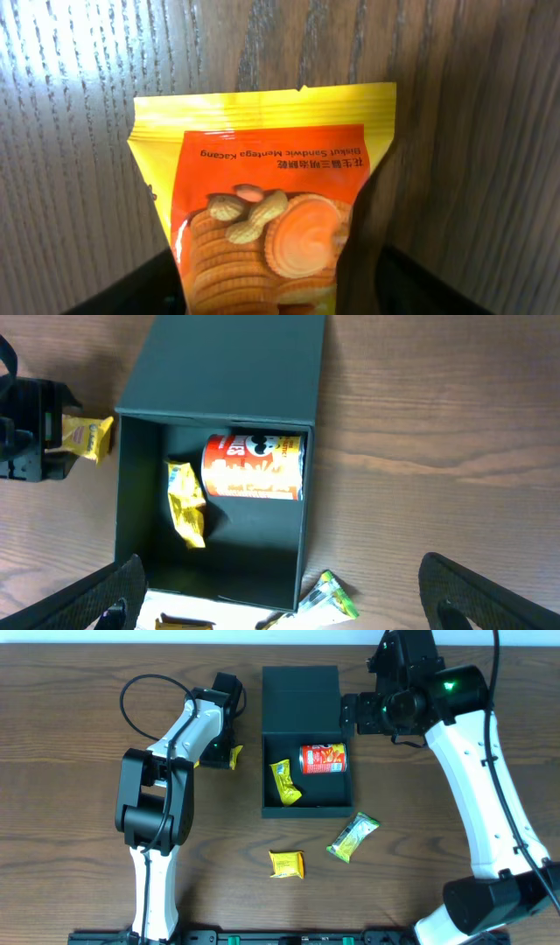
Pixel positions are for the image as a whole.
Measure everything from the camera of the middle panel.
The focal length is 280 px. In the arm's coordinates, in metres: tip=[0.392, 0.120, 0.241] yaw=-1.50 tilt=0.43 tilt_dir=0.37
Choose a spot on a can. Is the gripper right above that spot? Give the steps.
Can: at (254, 465)
Going straight down, the gripper lands at: (304, 505)
Offset right in the picture ≈ -0.048 m
Offset up in the picture ≈ 0.038 m
Picture right, in the arm's axes = (cos(yaw), sin(yaw)) = (cos(-1.50), sin(-1.50)) = (0.071, -0.997)
Picture up, in the arm's axes = (-sin(yaw), cos(yaw)) = (0.997, 0.071)
Move = offset right * picture right + offset up * picture up = -0.048 * (0.071, -0.997) + 0.038 * (0.997, 0.071) = (0.034, 0.051) m
Target = tip + move = (0.392, 0.120) + (0.034, 0.051) = (0.426, 0.171) m
Length of the move = sqrt(0.034^2 + 0.051^2) = 0.061 m
Lined up (within 0.02 m)? 0.061 >= 0.02, so no
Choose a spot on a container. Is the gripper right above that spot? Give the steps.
Container: at (131, 481)
Going straight down, the gripper lands at: (304, 505)
Offset right in the picture ≈ -0.185 m
Offset up in the picture ≈ 0.020 m
Picture right, in the arm's axes = (cos(yaw), sin(yaw)) = (cos(-1.50), sin(-1.50)) = (0.071, -0.997)
Picture up, in the arm's axes = (-sin(yaw), cos(yaw)) = (0.997, 0.071)
Move = offset right * picture right + offset up * picture up = -0.185 * (0.071, -0.997) + 0.020 * (0.997, 0.071) = (0.007, 0.186) m
Target = tip + move = (0.392, 0.120) + (0.007, 0.186) = (0.399, 0.306) m
Length of the move = sqrt(0.007^2 + 0.186^2) = 0.186 m
Lined up (within 0.02 m)? 0.186 >= 0.02, so no
